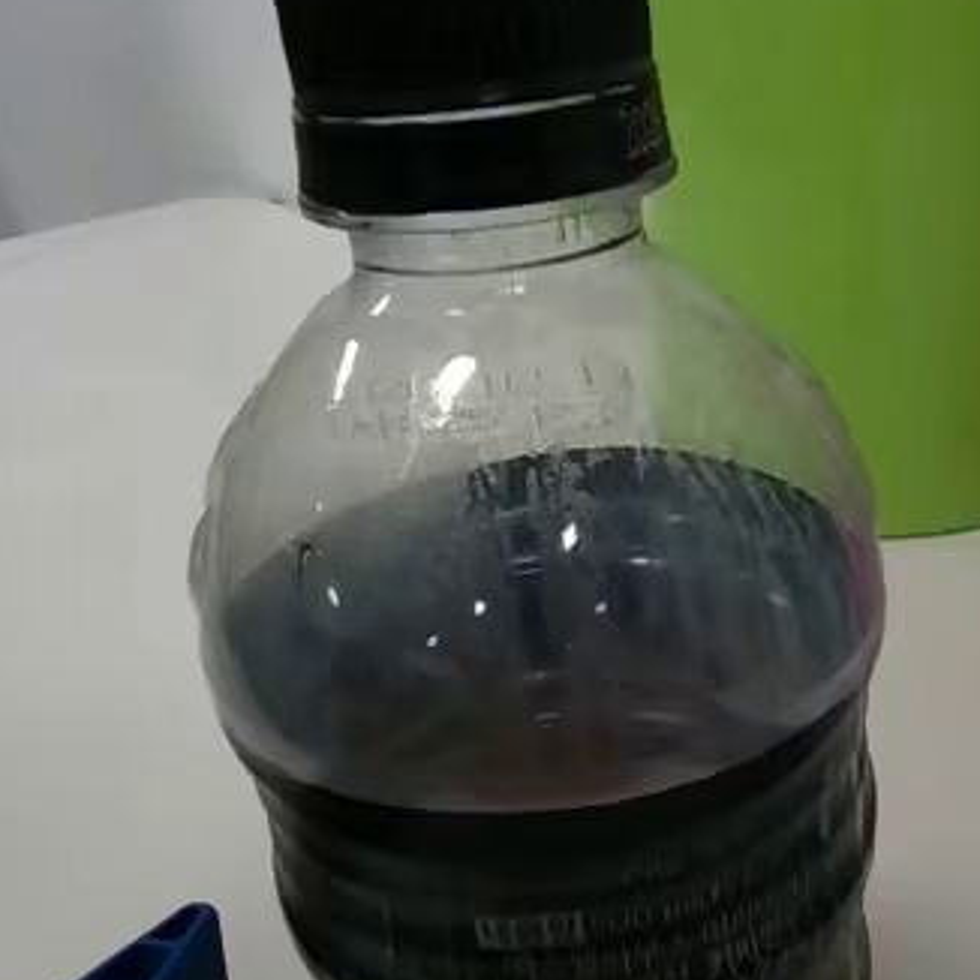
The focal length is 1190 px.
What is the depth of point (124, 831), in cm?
27.9
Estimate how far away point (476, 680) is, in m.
0.096
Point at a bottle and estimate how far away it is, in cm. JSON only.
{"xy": [545, 653], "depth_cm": 9.6}
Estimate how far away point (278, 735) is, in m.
0.103
